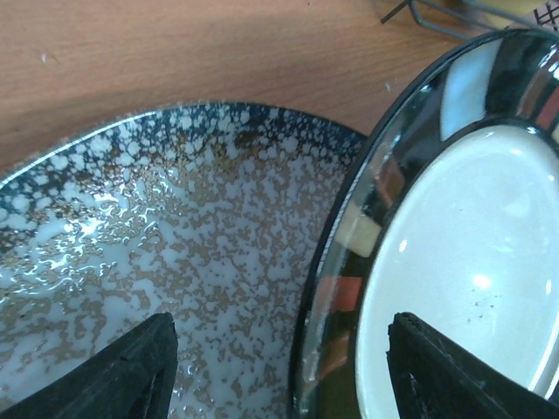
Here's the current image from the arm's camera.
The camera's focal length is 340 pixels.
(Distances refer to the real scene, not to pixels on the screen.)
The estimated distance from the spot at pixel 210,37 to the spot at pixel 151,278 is 11.1 cm.
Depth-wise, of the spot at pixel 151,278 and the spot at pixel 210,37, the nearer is the spot at pixel 151,278.
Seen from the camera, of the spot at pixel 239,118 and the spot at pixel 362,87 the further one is the spot at pixel 362,87.
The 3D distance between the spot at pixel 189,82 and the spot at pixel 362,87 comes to 11.3 cm.
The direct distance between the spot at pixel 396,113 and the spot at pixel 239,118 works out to 5.8 cm.
